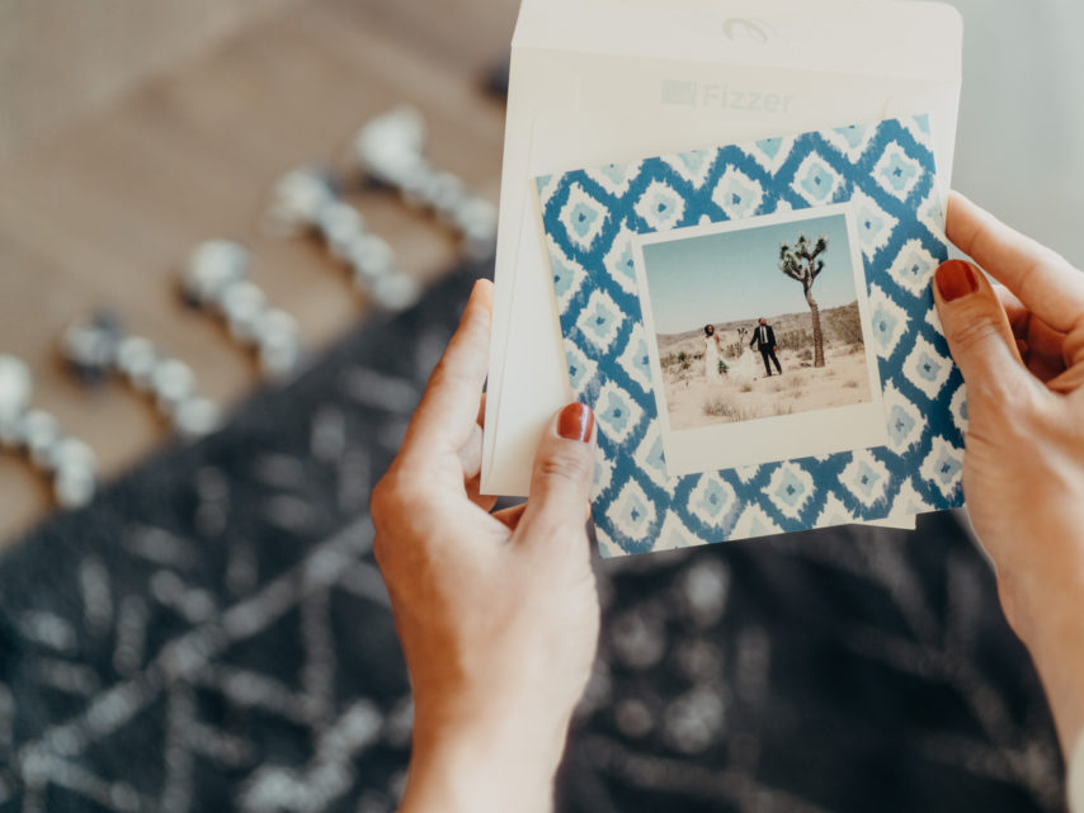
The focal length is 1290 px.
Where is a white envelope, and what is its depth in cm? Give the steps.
Position in the image: (673, 105)
Opposite edges: (498, 269), (942, 4)
Size in the image = sqrt((942 - 498)^2 + (269 - 4)^2) = 517 px
Real size ≈ 18.1 cm
Distance from the camera = focal length * real size / size in the image = 1290 * 18.1 / 517 = 45.2 cm
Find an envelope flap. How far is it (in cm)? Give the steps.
Position in the image: (740, 26)
Opposite edges: (522, 10), (958, 42)
Size in the image = sqrt((958 - 522)^2 + (42 - 10)^2) = 437 px
Real size ≈ 15.2 cm
Distance from the camera = focal length * real size / size in the image = 1290 * 15.2 / 437 = 44.9 cm
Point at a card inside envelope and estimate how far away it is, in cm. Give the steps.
Position in the image: (733, 403)
Opposite edges: (755, 143), (759, 533)
Size in the image = sqrt((759 - 755)^2 + (533 - 143)^2) = 390 px
Real size ≈ 13.7 cm
Distance from the camera = focal length * real size / size in the image = 1290 * 13.7 / 390 = 45.3 cm
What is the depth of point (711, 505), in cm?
45.7
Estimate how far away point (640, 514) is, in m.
0.46
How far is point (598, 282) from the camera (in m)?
0.45
